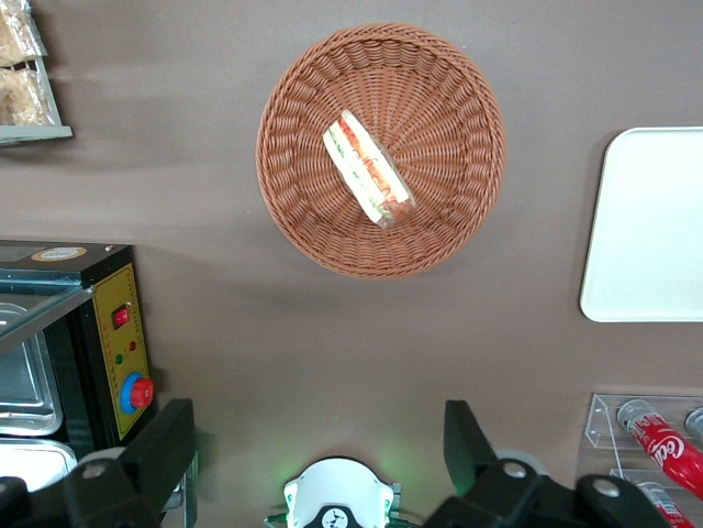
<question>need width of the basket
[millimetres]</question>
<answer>Probably around 292 millimeters.</answer>
